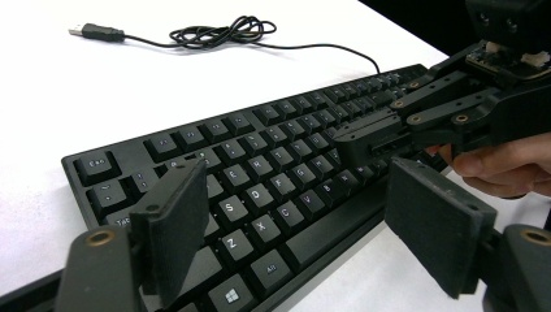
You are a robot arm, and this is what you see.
> Distance of pixel column 44, row 251 from the lens? Use a full sentence.
The estimated depth of pixel column 44, row 251 from the camera is 13.6 cm.
> Kindly provide the distance between pixel column 546, row 111 and pixel column 239, row 182. Use a full sentence.
The vector from pixel column 546, row 111 to pixel column 239, row 182 has a length of 16.5 cm.
> Looking at this photo, what's the depth of pixel column 179, row 287? Tell me briefly.
Pixel column 179, row 287 is at a depth of 7.8 cm.
> how far away is pixel column 371, row 169 from the camera in this shot
Use a full sentence.
From the lens, pixel column 371, row 169 is about 21.1 cm away.
